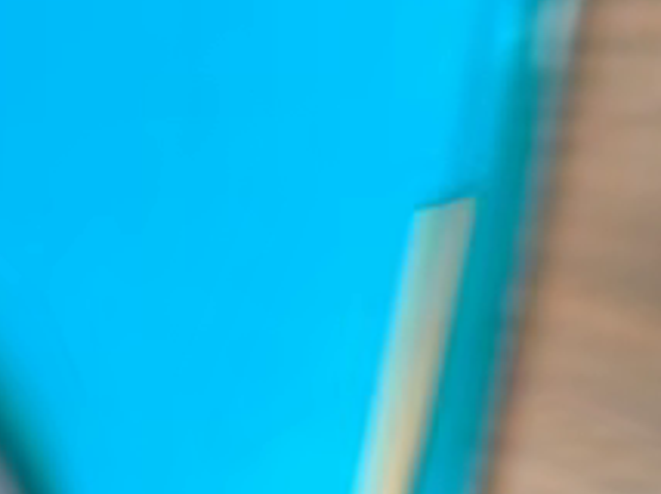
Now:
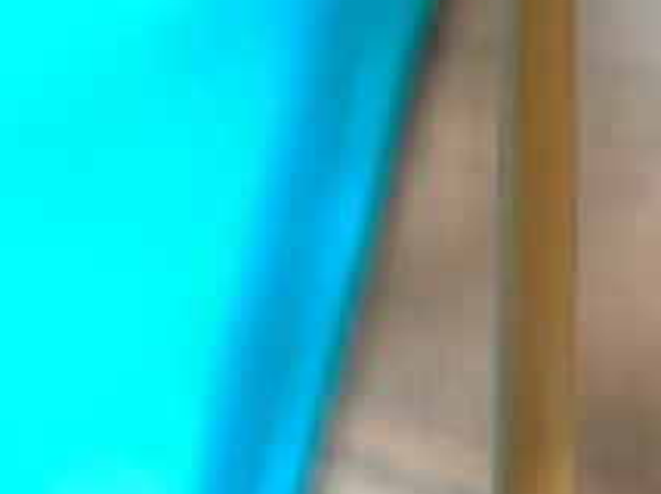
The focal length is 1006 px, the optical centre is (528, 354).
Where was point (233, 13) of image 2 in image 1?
[426, 35]
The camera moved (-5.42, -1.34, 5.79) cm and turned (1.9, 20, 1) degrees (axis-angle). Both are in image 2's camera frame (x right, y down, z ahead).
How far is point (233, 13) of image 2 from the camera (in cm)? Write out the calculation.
In image 1: (426, 35)
Lens distortion: small
Without the rotation = (426, 35) rotated by (-1.9, -20, -1) degrees = (39, 46)
Disparity in x = 39 - 233 = -194 px
Pixels from centre = 39 - 528 = -489 px
Depth = (focal length * move right - pixels from centre * move ahead) / disparity = (1006 * (-5.42) - (-489) * 5.79) / (-194) = (-5452.52 - (-2831.31)) / (-194) = -2621.21 / (-194) = 13.5 cm
